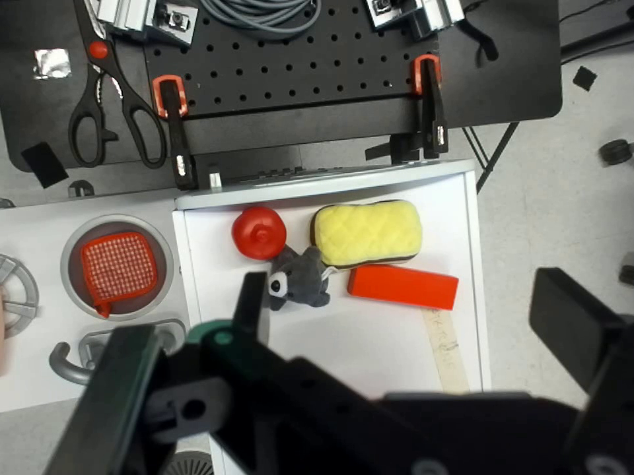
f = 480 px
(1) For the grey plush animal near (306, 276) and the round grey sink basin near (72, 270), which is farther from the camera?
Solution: the round grey sink basin
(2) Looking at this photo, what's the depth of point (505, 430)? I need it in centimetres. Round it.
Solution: 9 cm
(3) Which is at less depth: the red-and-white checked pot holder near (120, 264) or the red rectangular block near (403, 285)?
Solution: the red rectangular block
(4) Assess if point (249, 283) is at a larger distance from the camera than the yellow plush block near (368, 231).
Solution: no
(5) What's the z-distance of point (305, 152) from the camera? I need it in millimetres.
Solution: 1169 mm
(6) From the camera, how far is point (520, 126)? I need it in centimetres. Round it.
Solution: 134 cm
